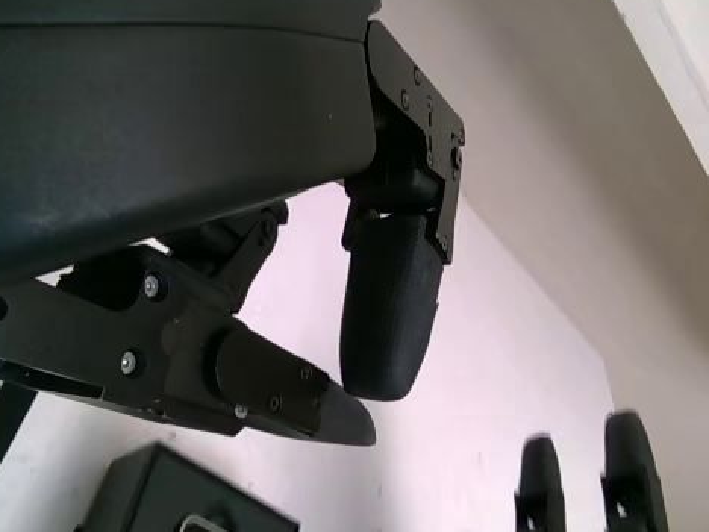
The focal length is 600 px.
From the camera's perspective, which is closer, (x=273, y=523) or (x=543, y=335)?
(x=273, y=523)

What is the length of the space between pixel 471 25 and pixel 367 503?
1.208 ft

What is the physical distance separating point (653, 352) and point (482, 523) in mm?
405

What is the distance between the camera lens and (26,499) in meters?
0.205

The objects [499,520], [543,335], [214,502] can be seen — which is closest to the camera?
[214,502]

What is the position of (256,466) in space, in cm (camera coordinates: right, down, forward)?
(-4.8, 9.9, 28.8)

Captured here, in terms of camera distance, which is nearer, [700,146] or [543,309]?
[700,146]

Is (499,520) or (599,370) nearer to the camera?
(499,520)

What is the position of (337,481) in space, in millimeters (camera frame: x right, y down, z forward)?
(-10, 120, 326)

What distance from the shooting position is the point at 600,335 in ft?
2.321

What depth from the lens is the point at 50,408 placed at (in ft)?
0.736

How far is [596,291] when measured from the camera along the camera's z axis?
26.05 inches

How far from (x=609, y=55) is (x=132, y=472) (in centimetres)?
45.7

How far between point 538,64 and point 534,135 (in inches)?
2.63

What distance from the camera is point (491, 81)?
1.684 feet

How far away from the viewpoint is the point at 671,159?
0.534 meters

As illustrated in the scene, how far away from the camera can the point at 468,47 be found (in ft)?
1.626

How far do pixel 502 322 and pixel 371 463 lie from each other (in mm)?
240

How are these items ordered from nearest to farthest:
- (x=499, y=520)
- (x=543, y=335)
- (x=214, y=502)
1. (x=214, y=502)
2. (x=499, y=520)
3. (x=543, y=335)

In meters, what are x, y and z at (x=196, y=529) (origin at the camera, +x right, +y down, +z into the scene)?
(-0.059, 0.098, 0.214)

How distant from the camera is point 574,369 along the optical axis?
638 mm

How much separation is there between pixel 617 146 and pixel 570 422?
26.1cm

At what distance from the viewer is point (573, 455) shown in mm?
561
